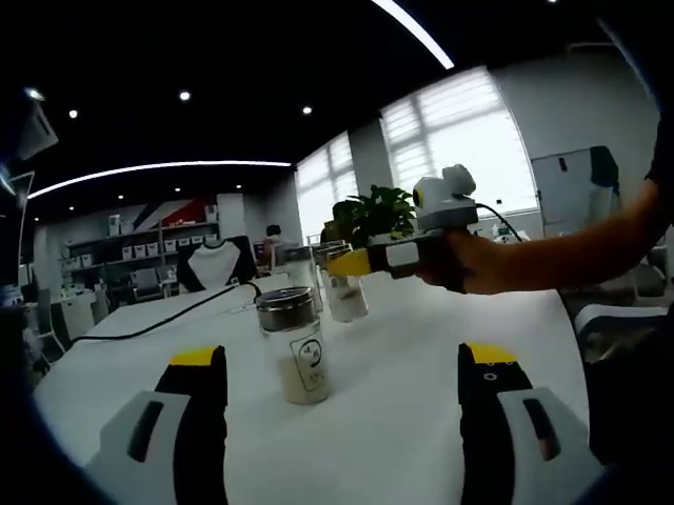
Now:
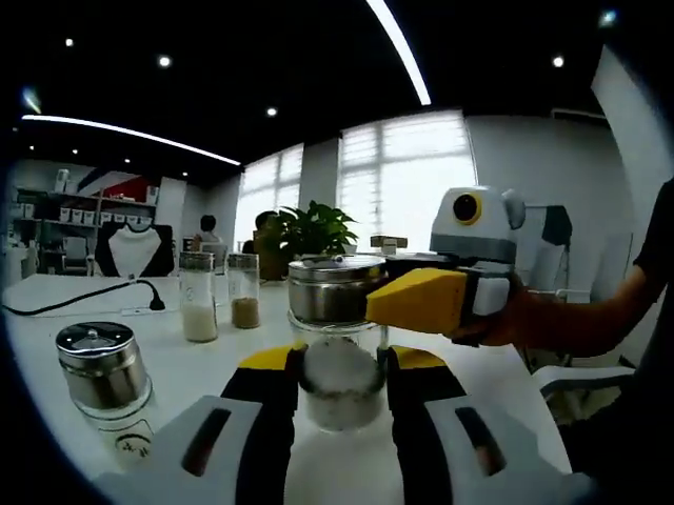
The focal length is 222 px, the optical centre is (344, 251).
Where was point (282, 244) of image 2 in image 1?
[355, 229]
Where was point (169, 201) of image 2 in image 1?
[229, 215]
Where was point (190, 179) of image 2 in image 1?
[245, 190]
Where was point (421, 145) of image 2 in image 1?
[459, 108]
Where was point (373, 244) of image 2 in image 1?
hidden
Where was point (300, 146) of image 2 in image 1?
[344, 134]
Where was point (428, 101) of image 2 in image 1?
[451, 65]
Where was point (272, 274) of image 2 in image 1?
hidden
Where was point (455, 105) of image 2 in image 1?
[479, 62]
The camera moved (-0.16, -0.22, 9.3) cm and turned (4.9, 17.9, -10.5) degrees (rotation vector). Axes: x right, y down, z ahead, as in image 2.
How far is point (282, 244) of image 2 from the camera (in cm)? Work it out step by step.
Same point in image 1: (355, 229)
Lens distortion: small
Corrected for the turn = (355, 229) rotated by (-4.9, -17.9, 10.5) degrees = (287, 244)
Parallax in x = 287 - 282 = 5 px, too small to triangulate
Estimated depth ≈ 93.6 cm
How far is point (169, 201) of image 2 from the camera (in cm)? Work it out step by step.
Same point in image 1: (229, 215)
Lens distortion: too large to triangulate
Estimated depth ≈ 363.7 cm
